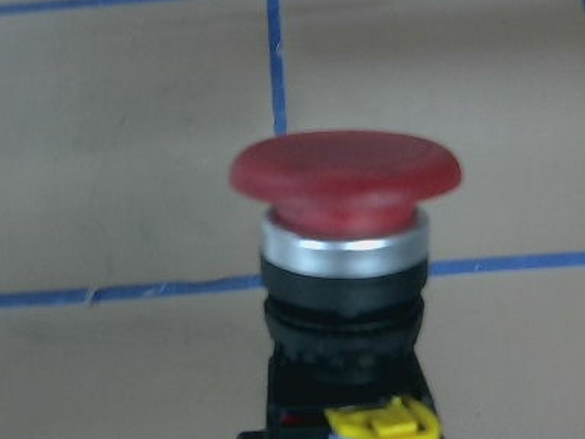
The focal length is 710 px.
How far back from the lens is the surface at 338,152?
124 mm
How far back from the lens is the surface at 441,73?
518 mm
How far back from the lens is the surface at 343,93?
515 mm
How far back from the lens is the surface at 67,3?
553 mm
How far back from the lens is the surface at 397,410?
120 mm
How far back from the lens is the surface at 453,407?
433 mm
